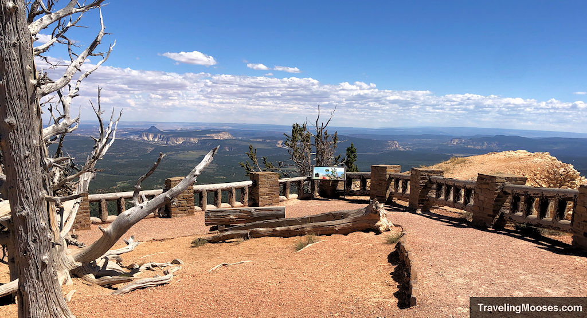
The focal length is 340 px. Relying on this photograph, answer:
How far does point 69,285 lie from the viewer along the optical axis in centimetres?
581

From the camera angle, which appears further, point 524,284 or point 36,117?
point 524,284

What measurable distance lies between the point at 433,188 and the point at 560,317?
27.9ft

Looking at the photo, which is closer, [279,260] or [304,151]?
[279,260]

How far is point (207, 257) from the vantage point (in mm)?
8492

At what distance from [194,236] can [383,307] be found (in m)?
7.47

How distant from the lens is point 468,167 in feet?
70.3

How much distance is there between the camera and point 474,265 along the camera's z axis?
6.33 meters

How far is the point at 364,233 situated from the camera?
29.7 ft

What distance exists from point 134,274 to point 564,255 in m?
8.83

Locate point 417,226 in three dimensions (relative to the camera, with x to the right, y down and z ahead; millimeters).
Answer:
(3527, 1931, 9750)

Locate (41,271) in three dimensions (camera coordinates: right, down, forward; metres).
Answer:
(-3.12, 1.39, 4.23)

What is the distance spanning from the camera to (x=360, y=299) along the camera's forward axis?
533cm

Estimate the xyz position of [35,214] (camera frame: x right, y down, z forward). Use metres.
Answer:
(-3.08, 0.66, 4.07)

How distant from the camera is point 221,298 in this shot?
5.62 metres

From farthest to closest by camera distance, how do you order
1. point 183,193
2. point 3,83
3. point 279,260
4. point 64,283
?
point 183,193 → point 279,260 → point 64,283 → point 3,83

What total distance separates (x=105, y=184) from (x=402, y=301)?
71.3 metres

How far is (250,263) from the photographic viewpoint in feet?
25.0

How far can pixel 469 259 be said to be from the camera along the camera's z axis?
6.64 meters

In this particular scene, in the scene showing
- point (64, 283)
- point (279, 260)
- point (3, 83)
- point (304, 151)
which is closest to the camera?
point (3, 83)

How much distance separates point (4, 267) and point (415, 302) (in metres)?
9.22

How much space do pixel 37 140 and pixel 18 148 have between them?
8.1 inches

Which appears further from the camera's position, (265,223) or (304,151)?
(304,151)
